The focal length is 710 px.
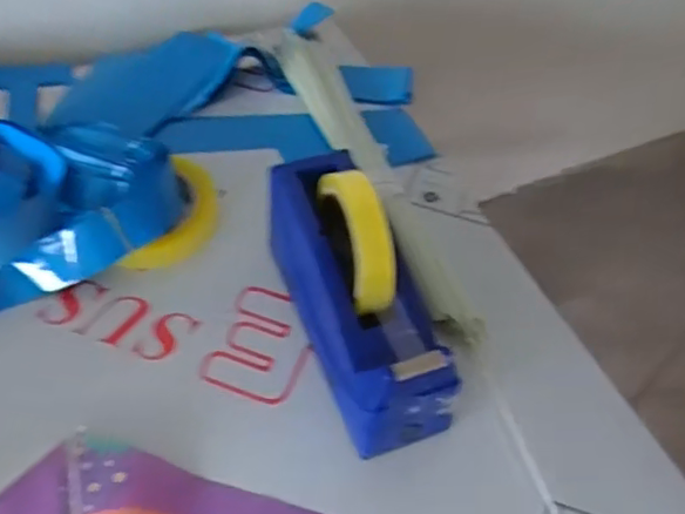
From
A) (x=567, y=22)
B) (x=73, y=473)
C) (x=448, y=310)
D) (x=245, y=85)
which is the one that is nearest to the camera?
(x=73, y=473)

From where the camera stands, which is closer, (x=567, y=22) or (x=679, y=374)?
(x=679, y=374)

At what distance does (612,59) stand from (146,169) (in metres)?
1.101

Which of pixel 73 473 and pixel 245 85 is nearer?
pixel 73 473

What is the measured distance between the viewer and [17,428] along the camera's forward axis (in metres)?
0.483

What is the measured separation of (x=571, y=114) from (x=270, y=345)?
3.560ft

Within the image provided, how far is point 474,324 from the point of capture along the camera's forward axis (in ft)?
1.788

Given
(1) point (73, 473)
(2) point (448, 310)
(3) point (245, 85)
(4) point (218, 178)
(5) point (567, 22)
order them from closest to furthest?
(1) point (73, 473), (2) point (448, 310), (4) point (218, 178), (3) point (245, 85), (5) point (567, 22)

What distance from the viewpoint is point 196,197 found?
60.2cm

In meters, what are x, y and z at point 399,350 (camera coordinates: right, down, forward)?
(0.035, 0.057, 0.433)

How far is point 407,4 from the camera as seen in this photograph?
4.552 feet

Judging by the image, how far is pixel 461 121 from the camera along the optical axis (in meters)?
1.447

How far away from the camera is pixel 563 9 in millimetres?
1402

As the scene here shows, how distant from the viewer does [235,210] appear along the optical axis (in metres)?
0.616

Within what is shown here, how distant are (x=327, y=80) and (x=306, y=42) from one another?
57 millimetres

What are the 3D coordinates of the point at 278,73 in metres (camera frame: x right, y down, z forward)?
(-0.066, -0.191, 0.737)

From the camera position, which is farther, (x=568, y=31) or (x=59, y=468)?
(x=568, y=31)

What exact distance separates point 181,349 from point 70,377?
0.260 feet

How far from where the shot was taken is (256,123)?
27.52 inches

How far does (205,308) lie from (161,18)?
84.7 centimetres

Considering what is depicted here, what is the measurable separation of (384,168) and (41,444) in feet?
1.198

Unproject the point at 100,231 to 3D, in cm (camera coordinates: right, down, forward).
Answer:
(-19.1, -2.0, 56.1)

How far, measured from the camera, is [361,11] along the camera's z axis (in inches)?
54.92
